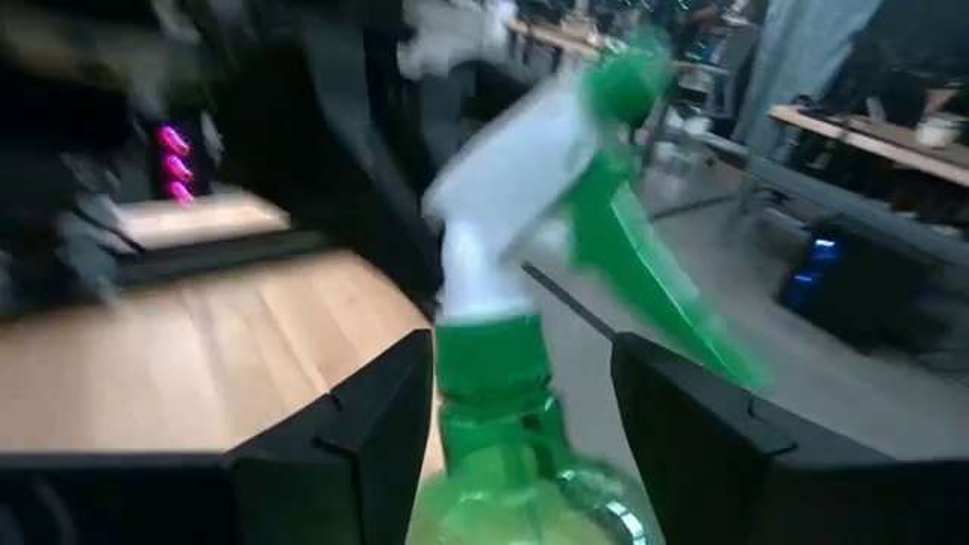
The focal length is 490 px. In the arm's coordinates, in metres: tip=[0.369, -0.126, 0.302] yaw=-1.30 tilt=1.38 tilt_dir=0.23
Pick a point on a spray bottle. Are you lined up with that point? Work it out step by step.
Spray bottle: pixel (521, 439)
Spot straight below the gripper: (512, 415)
Offset right in the image ~ 0.003 m
Offset up in the image ~ -0.002 m
Image right, in the arm's axes = (cos(yaw), sin(yaw)) = (cos(-1.30), sin(-1.30)) = (0.267, -0.964)
Image up, in the arm's axes = (-sin(yaw), cos(yaw)) = (0.964, 0.267)
Move = offset right * image right + offset up * image up = 0.003 * (0.267, -0.964) + (-0.002) * (0.964, 0.267) = (-0.001, -0.003) m
New position = tip + move = (0.369, -0.126) + (-0.001, -0.003) = (0.368, -0.129) m
Distance to move = sqrt((-0.001)**2 + (-0.003)**2) = 0.003 m
Lined up (within 0.02 m)? 0.003 < 0.02, so yes
